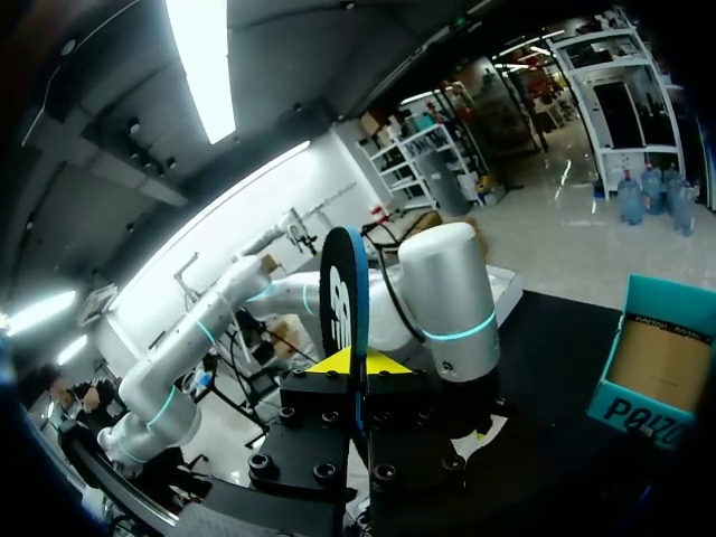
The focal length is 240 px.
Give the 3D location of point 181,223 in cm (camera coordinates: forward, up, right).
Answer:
(386.3, 84.2, -370.9)

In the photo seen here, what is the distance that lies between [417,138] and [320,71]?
7.123ft

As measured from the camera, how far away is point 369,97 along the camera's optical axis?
160.90 inches

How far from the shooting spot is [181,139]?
7.975 ft

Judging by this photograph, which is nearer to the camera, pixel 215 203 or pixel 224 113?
pixel 224 113

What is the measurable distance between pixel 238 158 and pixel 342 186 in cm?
238.3

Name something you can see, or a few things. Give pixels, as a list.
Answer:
- teal shoebox (661, 375)
- insole (345, 295)

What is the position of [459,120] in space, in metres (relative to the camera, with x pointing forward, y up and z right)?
(2.758, 2.077, 1.436)

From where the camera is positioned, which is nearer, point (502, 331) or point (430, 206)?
point (502, 331)

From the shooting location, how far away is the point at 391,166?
15.770ft

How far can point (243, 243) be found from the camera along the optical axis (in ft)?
14.510

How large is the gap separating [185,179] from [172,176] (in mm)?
510

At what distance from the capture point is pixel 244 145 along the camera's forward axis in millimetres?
4136

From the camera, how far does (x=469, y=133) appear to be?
283.3 centimetres

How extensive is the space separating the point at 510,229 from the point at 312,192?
3.867 m

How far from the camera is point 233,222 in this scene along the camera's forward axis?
431.4cm

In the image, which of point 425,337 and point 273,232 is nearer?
point 425,337

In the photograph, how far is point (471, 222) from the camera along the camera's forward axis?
226.8cm
